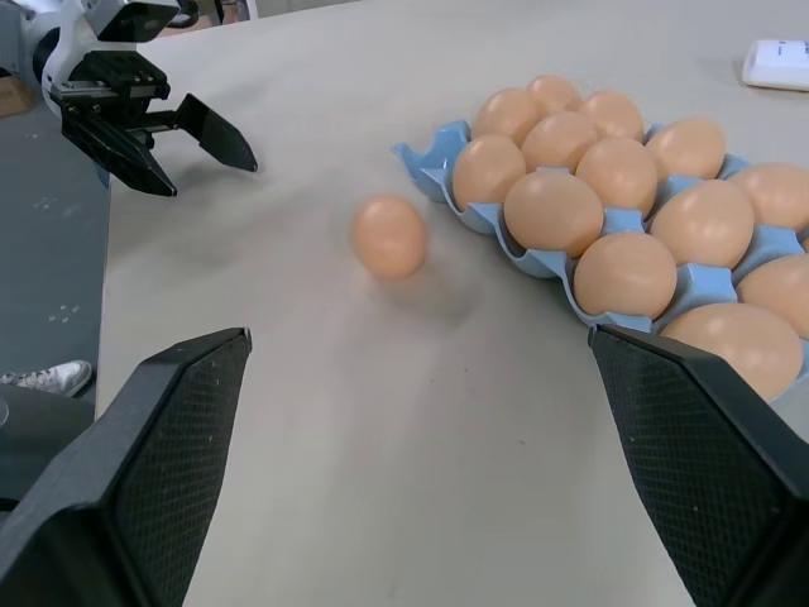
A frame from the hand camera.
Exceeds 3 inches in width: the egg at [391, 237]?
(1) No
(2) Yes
(1) No
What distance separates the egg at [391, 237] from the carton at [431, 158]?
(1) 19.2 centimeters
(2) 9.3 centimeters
(2) 9.3 centimeters
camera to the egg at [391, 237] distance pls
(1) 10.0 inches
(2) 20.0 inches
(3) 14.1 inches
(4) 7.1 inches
(1) 10.0 inches
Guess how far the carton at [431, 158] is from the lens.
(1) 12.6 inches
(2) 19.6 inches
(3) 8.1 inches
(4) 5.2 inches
(1) 12.6 inches
